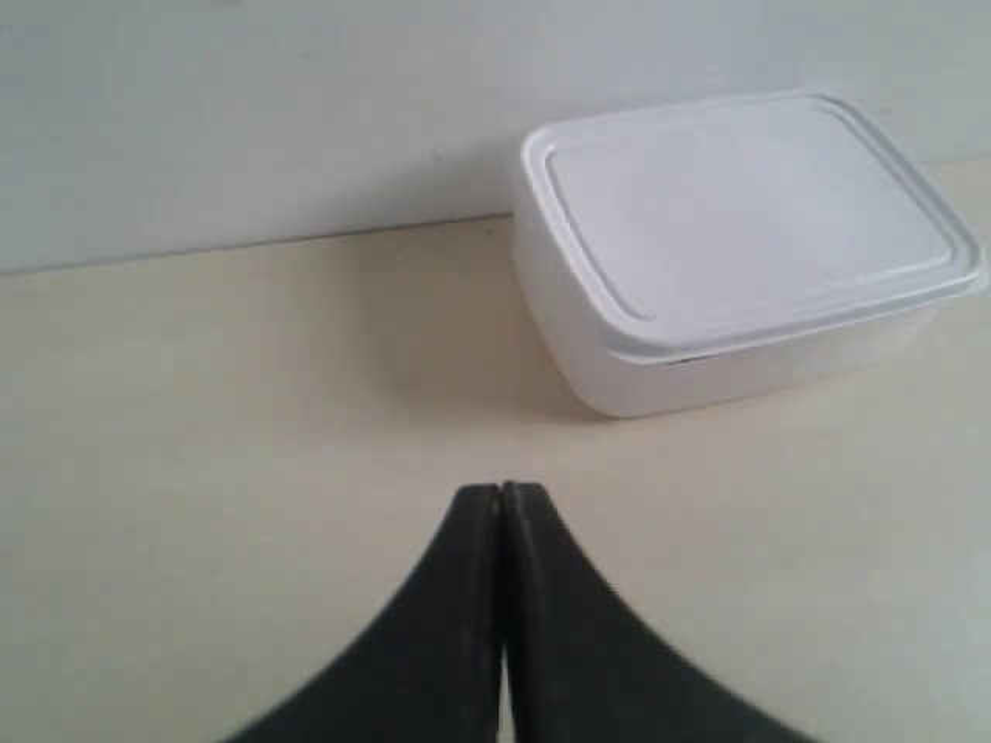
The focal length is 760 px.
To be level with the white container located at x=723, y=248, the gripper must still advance 206 mm.
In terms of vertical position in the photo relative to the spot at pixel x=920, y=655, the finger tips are further up.
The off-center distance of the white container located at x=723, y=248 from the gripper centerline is 93 mm right.
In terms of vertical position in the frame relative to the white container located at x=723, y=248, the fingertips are further down.
